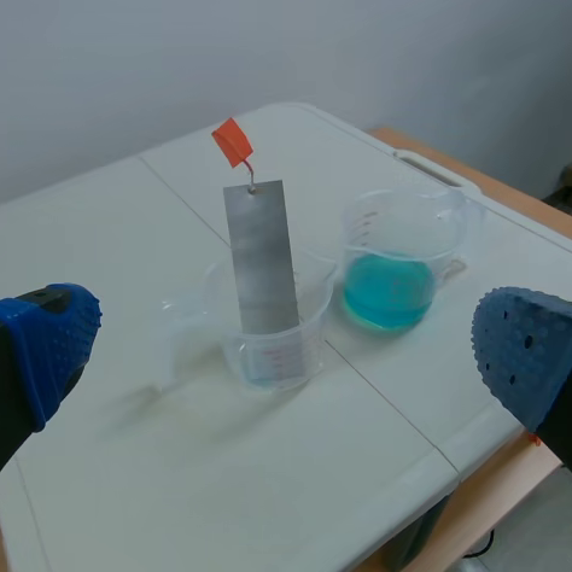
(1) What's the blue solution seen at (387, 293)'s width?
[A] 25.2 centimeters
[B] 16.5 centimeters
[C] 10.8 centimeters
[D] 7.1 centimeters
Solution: D
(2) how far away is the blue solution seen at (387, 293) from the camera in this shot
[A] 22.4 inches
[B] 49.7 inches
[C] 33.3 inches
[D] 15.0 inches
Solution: D
